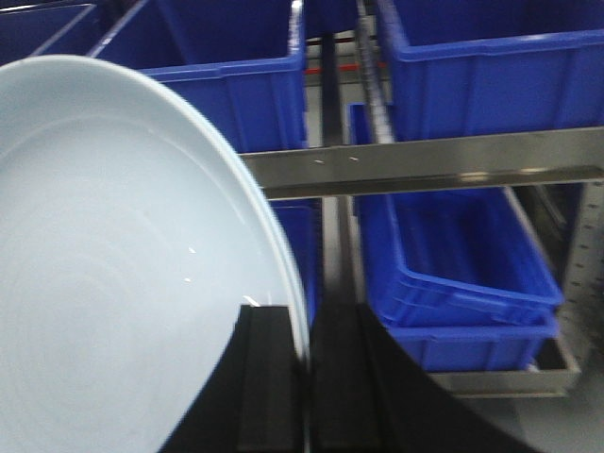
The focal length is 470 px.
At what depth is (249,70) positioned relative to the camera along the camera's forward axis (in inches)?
26.63

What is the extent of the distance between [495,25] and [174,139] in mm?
1119

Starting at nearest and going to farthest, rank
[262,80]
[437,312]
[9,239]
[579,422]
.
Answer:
1. [9,239]
2. [262,80]
3. [437,312]
4. [579,422]

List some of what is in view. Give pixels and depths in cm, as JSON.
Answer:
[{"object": "plates", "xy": [112, 275], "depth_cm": 15.3}]

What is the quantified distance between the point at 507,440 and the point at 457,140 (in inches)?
27.75

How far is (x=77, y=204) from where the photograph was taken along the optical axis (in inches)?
6.04

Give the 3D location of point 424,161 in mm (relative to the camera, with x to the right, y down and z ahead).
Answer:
(200, -81, 759)

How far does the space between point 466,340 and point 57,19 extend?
1201 mm

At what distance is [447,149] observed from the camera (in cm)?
74.8

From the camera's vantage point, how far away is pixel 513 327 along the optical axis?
0.969m

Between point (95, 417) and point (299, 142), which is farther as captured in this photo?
point (299, 142)

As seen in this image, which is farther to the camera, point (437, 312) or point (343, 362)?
point (437, 312)

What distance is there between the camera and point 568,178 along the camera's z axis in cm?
74.8

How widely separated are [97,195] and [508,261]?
114.5 centimetres

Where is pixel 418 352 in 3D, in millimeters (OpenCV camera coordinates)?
(260, 315, 1035)

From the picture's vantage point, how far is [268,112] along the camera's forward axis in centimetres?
71.3

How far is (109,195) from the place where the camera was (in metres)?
0.149

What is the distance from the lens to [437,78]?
68.0cm
